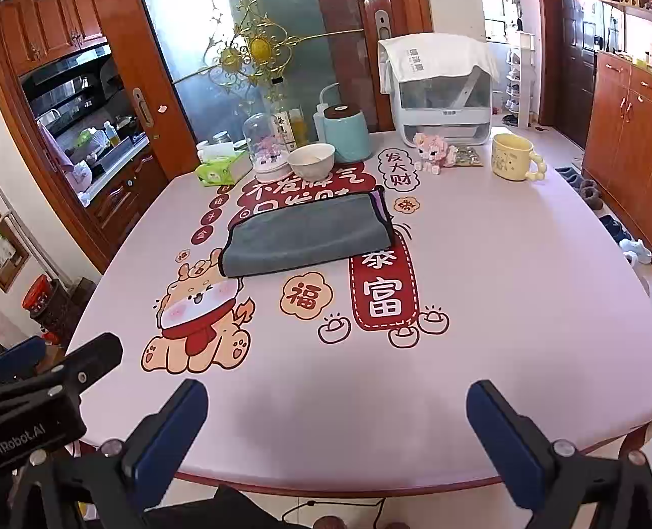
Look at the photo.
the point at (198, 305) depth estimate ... 498 mm
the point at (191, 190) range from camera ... 867 mm
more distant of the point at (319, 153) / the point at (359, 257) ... The point at (319, 153)
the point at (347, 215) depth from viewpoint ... 564 mm
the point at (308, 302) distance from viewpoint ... 453 mm
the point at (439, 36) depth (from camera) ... 555 mm
